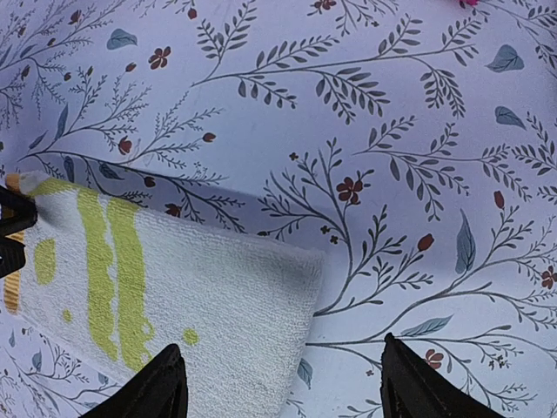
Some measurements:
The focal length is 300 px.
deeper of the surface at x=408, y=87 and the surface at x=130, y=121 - The surface at x=130, y=121
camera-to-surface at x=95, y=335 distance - 0.156 m
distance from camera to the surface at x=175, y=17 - 0.162 m
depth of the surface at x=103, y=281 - 0.155 m
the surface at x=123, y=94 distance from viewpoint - 0.166 m
